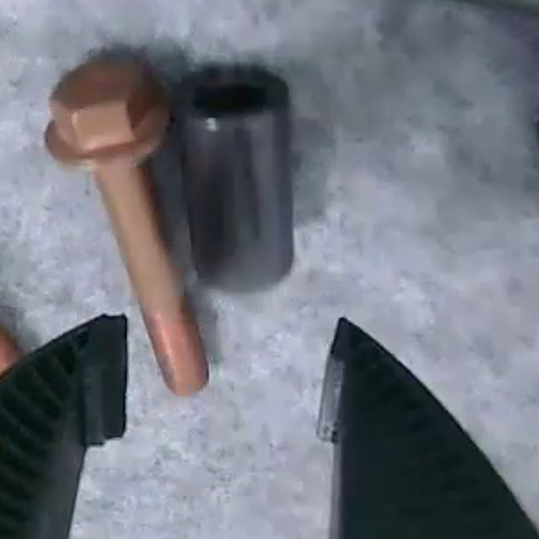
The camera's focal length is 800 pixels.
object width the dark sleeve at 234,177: 1.7 cm
